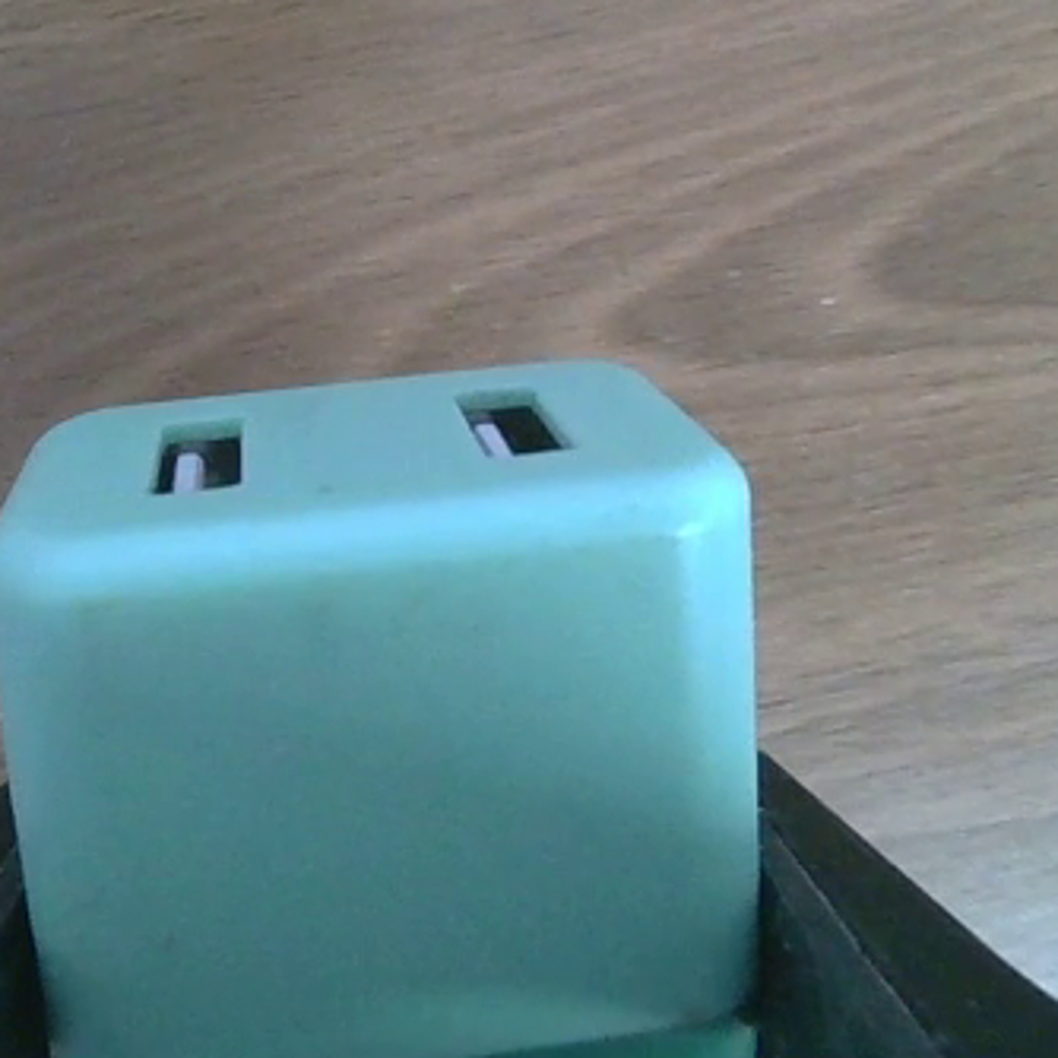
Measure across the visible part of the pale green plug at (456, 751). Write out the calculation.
Physical size ≈ 3.9 cm
Opposite edges: (6, 764), (754, 743)
Size in the image = √((754 - 6)² + (764 - 743)²) = 748 px
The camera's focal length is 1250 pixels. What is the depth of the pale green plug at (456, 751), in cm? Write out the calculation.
Depth = focal length · physical size / size in the image = 1250 · 3.9 / 748 = 6.5 cm
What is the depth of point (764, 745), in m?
0.12
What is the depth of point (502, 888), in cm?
6.4
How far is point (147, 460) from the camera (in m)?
0.07
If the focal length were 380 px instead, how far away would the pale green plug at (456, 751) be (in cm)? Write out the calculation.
Depth = focal length · physical size / size in the image = 380 · 3.9 / 748 = 2.0 cm
